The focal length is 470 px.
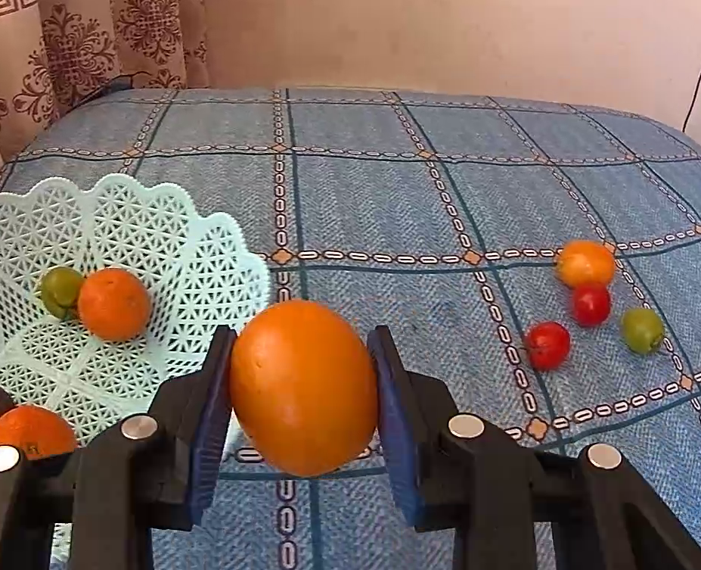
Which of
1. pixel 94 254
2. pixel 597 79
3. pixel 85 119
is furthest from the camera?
pixel 597 79

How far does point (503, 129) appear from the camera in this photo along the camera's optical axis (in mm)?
462

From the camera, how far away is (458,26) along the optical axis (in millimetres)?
986

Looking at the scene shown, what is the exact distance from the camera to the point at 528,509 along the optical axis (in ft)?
0.20

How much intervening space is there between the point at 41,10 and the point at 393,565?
62.3 centimetres

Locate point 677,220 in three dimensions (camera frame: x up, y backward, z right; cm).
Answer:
(4.8, -35.8, 31.2)

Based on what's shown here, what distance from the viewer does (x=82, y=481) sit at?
6.1 centimetres

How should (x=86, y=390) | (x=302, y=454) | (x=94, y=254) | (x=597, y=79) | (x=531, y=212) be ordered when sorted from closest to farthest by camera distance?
(x=302, y=454) < (x=86, y=390) < (x=94, y=254) < (x=531, y=212) < (x=597, y=79)

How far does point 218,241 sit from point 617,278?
279 millimetres

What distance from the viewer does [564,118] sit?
19.95 inches

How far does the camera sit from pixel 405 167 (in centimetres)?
37.6

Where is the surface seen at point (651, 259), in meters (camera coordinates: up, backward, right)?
(0.012, -0.327, 0.250)

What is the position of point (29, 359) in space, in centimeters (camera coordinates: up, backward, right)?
(-4.6, -20.5, -16.9)

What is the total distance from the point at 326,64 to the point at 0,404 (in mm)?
1063

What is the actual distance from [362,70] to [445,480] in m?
1.13

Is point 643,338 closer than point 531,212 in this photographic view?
Yes

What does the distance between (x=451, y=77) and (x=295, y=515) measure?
1.13m

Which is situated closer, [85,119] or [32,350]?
[32,350]

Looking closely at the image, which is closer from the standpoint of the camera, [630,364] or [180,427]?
[180,427]

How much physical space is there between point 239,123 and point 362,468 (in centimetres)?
32.9

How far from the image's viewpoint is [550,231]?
1.105 ft

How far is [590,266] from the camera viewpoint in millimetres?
278

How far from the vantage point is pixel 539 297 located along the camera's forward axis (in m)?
0.29
